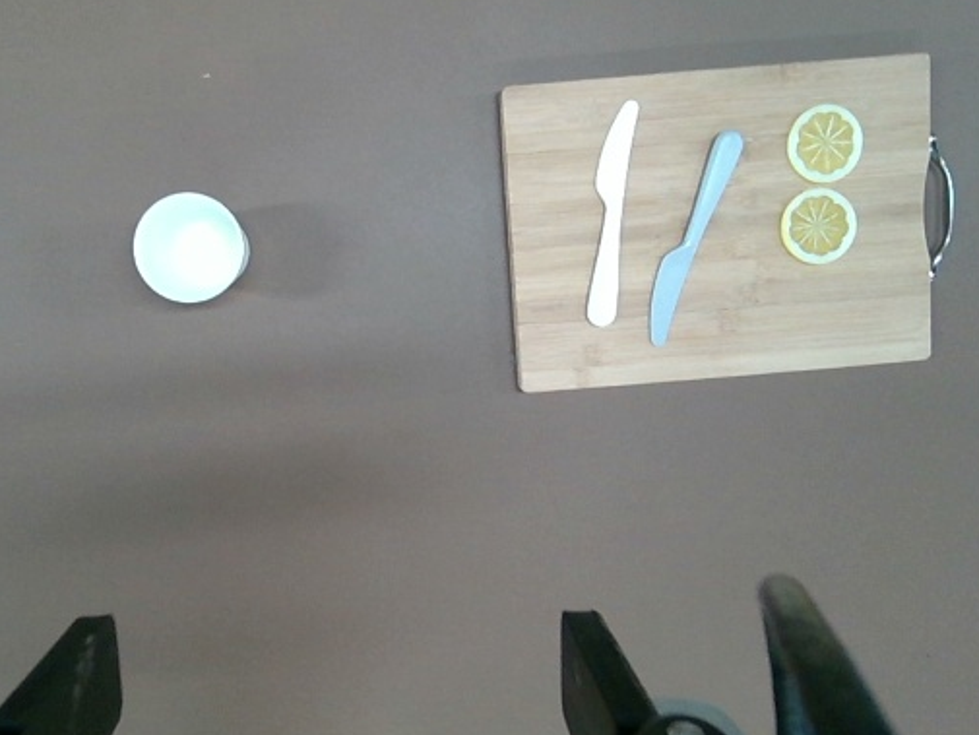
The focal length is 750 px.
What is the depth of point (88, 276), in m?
0.603
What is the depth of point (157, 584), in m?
0.628
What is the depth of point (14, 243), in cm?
60.0
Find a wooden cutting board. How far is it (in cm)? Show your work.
Position in the image: (757, 313)
Edges: (509, 239), (923, 207)
Apparent span = √((923 − 509)² + (239 − 207)²) = 415 px
True span ≈ 32.7 cm
Depth = focal length × true span ÷ apparent span = 750 × 32.7 ÷ 415 = 59.1 cm
